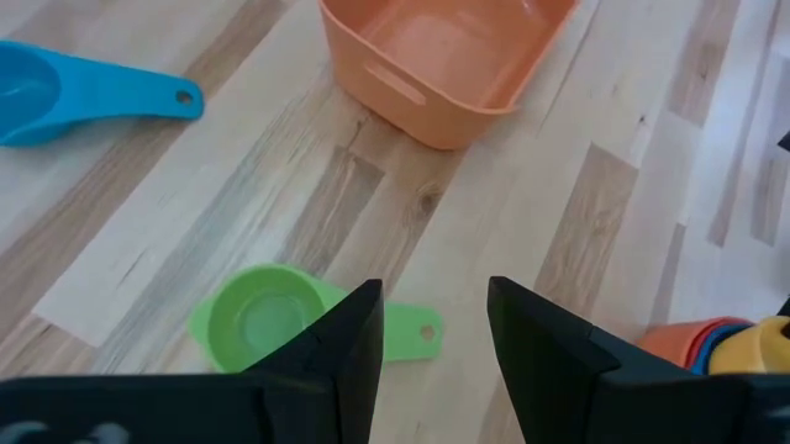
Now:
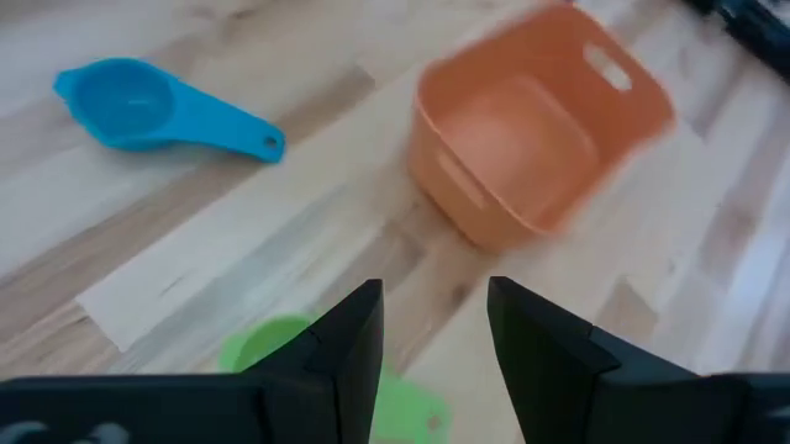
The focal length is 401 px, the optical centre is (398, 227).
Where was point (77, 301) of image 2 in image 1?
[34, 313]
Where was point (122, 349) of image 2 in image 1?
[98, 345]
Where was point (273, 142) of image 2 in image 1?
[187, 96]
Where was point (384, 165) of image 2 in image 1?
[316, 90]
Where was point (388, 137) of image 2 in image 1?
[313, 58]
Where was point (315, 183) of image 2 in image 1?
[247, 128]
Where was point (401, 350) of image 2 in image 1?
[382, 271]
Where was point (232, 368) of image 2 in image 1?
[208, 332]
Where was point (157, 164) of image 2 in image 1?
[70, 153]
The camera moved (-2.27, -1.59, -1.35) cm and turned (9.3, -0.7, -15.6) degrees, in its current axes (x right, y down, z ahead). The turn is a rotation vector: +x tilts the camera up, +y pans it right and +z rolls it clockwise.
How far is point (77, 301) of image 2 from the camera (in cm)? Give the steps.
In image 1: (34, 313)
Lens distortion: small
Without the rotation = (34, 313) rotated by (-9.3, 0.7, 15.6) degrees = (14, 277)
Parallax in x = 14 - 77 = -63 px
Pixels from centre = 14 - 398 = -384 px
Depth = (focal length * move right - pixels from centre * move ahead) / parallax = (401 * (-2.27) - (-384) * (-1.35)) / (-63) = (-910.27 - 518.4) / (-63) = -1428.67 / (-63) = 22.7 cm
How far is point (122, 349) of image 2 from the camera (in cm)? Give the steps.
In image 1: (98, 345)
Lens distortion: small
Without the rotation = (98, 345) rotated by (-9.3, 0.7, 15.6) degrees = (62, 327)
Parallax in x = 62 - 122 = -60 px
Pixels from centre = 62 - 398 = -336 px
Depth = (focal length * move right - pixels from centre * move ahead) / parallax = (401 * (-2.27) - (-336) * (-1.35)) / (-60) = (-910.27 - 453.6) / (-60) = -1363.87 / (-60) = 22.7 cm
